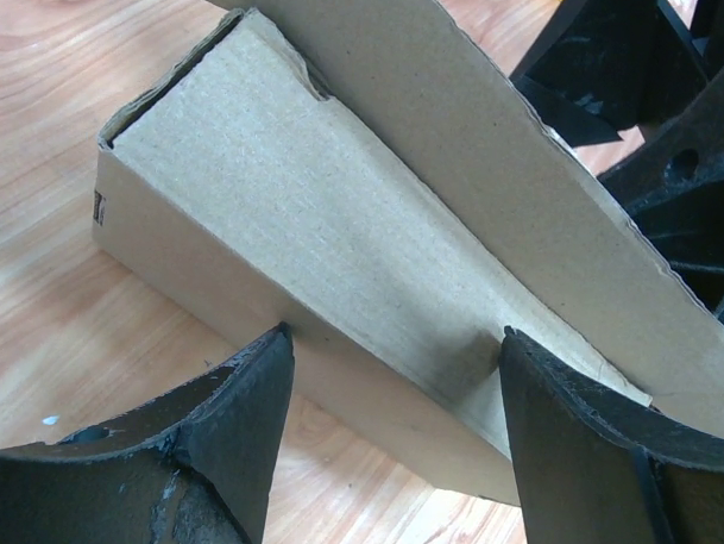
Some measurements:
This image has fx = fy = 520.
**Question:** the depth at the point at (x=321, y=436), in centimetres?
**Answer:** 21.6 centimetres.

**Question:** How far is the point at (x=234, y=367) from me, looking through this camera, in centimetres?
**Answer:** 11.0 centimetres.

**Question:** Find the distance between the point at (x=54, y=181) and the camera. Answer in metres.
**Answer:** 0.190 metres.

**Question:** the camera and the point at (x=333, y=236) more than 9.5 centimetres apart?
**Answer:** Yes.

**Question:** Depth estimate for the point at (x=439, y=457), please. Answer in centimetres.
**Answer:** 18.6 centimetres.

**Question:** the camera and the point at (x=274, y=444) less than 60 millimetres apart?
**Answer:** No.

